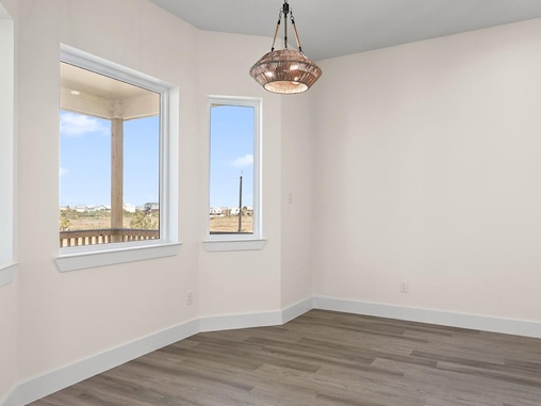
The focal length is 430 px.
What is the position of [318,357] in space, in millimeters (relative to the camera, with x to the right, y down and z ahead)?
(378, 1203, 3346)

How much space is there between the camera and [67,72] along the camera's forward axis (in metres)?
3.05

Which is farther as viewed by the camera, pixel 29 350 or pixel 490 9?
pixel 490 9

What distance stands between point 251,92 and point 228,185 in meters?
0.93

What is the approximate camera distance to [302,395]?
266 centimetres

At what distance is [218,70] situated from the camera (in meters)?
4.10

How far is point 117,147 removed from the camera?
350 centimetres

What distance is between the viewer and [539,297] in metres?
3.78

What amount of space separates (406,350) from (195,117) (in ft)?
8.91

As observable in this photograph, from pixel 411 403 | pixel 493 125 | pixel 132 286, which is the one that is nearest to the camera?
pixel 411 403

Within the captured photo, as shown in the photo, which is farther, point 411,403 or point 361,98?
point 361,98

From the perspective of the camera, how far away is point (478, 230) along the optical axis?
13.3ft

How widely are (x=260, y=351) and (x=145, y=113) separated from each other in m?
2.21

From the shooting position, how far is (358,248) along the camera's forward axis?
469 cm

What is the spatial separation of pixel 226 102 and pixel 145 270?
1777 mm

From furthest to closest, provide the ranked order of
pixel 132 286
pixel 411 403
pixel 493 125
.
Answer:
pixel 493 125 → pixel 132 286 → pixel 411 403

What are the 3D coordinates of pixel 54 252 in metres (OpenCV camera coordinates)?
(-1.37, 0.31, 2.78)

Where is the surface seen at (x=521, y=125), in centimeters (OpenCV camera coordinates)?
(226, -70, 387)

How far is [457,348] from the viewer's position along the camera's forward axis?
138 inches

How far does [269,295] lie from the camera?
14.0 feet

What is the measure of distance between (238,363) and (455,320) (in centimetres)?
224

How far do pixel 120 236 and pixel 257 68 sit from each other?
5.91ft
